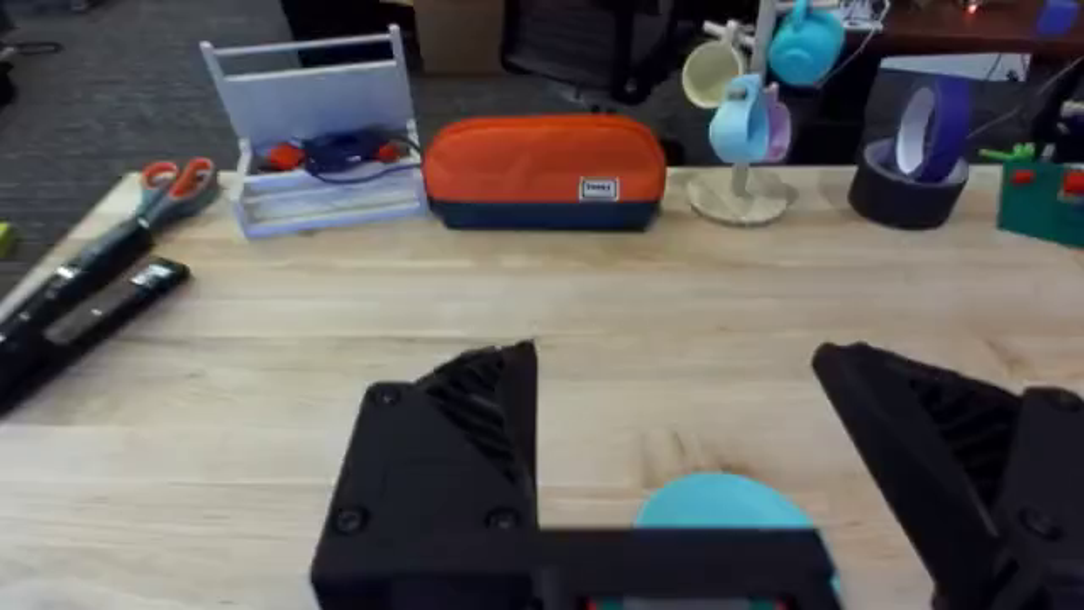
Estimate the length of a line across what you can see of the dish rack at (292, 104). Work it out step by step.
True size ≈ 18.7 cm
Opposite edges: (238, 139), (412, 111)
Size in the image = √((412 − 238)² + (139 − 111)²) = 176 px
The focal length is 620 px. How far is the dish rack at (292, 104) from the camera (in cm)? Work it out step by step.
Depth = focal length × true size / size in the image = 620 × 18.7 / 176 = 65.9 cm
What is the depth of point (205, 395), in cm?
46.6
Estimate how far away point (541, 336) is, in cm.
50.3
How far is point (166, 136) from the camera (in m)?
2.736
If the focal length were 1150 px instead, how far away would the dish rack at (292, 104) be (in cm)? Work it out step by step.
Depth = focal length × true size / size in the image = 1150 × 18.7 / 176 = 122.2 cm
